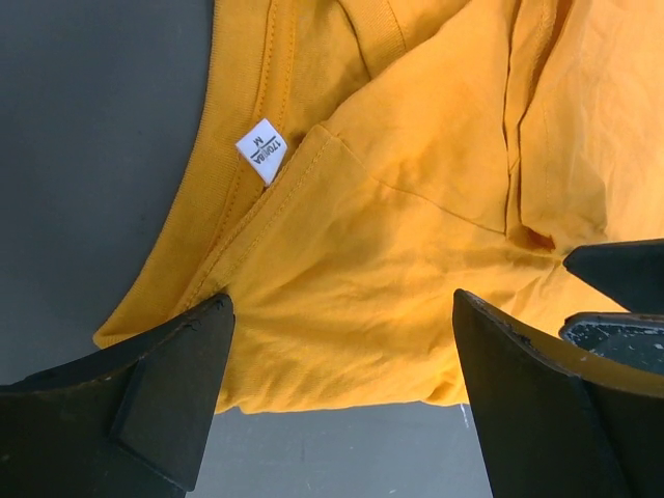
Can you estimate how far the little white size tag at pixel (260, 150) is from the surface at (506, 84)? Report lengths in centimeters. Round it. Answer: Around 13 cm, point to point.
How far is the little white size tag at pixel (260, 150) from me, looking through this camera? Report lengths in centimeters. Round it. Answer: 13 cm from the camera.
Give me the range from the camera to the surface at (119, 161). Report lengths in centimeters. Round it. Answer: Approximately 12 cm.
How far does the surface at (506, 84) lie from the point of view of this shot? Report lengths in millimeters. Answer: It's 189 mm away.
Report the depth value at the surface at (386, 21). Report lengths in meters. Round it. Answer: 0.15 m from the camera.
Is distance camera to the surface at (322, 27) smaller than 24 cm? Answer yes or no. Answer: Yes
